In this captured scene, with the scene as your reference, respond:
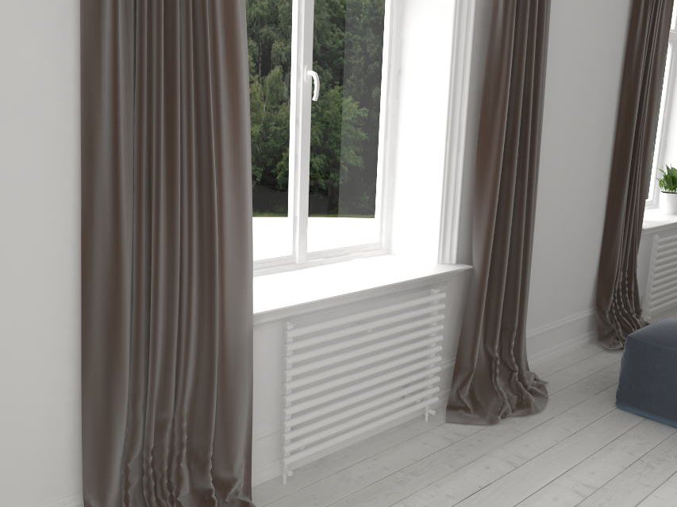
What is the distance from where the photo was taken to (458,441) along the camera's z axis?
2941mm

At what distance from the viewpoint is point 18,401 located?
1892 millimetres

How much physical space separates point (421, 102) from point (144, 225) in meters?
1.61

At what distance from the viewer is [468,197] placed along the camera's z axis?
10.5 feet

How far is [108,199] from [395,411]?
1.70 meters

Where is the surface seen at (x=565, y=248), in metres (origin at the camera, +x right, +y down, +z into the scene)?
(1.26, -0.03, 3.93)

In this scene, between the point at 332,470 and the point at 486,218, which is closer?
the point at 332,470

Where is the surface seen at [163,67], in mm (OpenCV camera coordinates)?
(-466, -493, 1875)

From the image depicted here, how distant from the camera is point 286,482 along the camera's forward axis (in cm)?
256

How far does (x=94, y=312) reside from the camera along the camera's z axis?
76.2 inches

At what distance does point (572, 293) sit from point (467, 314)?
1.18m

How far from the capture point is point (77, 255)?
1.94m

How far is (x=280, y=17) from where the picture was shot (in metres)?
2.73

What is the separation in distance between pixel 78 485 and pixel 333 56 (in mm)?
1906

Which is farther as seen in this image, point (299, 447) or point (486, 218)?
point (486, 218)

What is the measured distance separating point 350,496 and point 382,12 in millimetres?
2028

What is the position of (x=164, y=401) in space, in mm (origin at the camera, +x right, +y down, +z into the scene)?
(-517, 441, 2085)

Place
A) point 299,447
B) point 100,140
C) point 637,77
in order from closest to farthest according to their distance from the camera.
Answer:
point 100,140 < point 299,447 < point 637,77

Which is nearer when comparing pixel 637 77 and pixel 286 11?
pixel 286 11

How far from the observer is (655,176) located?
17.9 ft

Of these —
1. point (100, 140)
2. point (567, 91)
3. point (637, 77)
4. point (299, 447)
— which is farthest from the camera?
point (637, 77)

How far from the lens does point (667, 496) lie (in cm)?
257

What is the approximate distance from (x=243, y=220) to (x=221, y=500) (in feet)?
2.93
